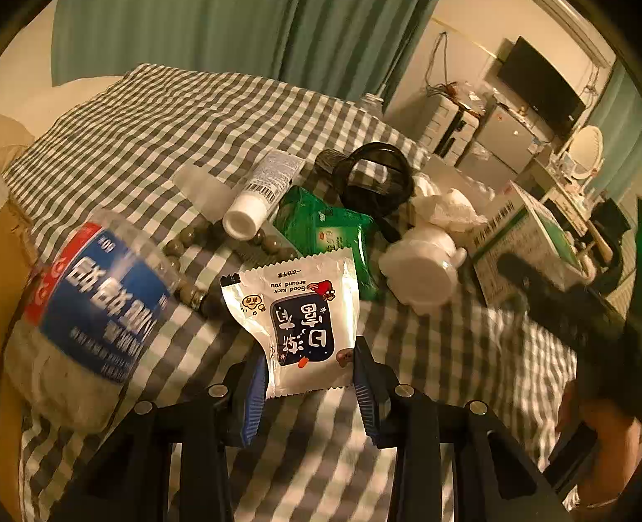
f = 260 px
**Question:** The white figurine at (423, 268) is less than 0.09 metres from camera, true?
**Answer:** no

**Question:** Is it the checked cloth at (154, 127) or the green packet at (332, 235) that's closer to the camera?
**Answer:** the green packet

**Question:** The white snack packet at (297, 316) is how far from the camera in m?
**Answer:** about 0.106 metres

